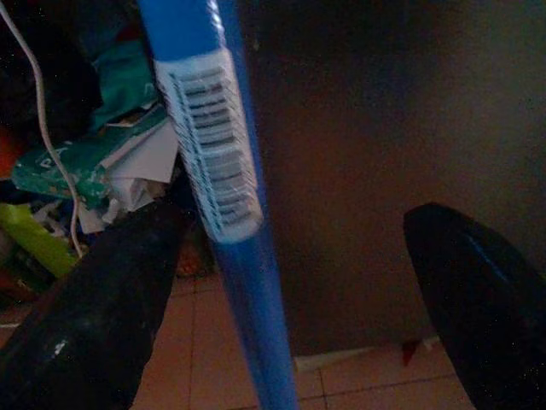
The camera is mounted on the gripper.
Pixel (519, 275) has a depth from the camera of 6.4 centimeters.
Pixel (432, 68) has a depth from the camera of 24.3 centimeters.
Pixel (473, 16) has a depth from the camera of 22.1 centimeters.
Pixel (90, 264) has a depth from the camera of 6.6 centimeters.
Pixel (184, 332) has a depth from the camera of 81.0 centimeters.
Pixel (372, 90) has a depth from the camera of 24.9 centimeters.
The distance between the lens and pixel (22, 186) is 51.9 centimeters.
